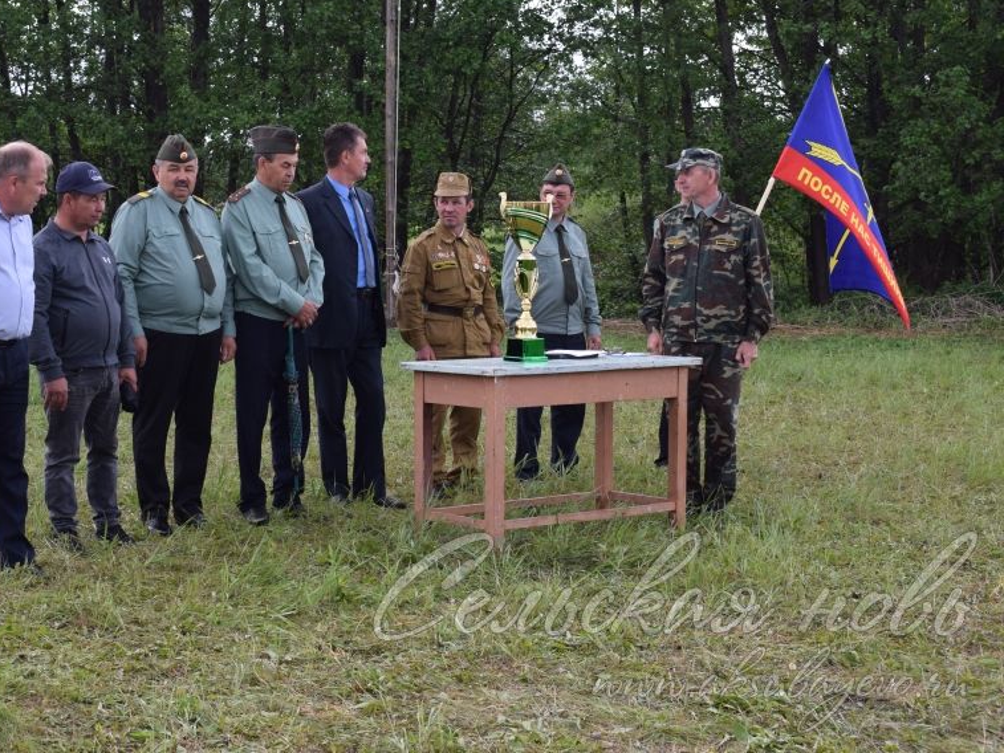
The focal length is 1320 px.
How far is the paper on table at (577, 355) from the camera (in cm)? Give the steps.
Edges: (545, 353), (602, 353)
Actual size ≈ 27.8 cm
Apparent size = 602 - 545 = 57 px
Depth = focal length * actual size / apparent size = 1320 * 27.8 / 57 = 643.8 cm
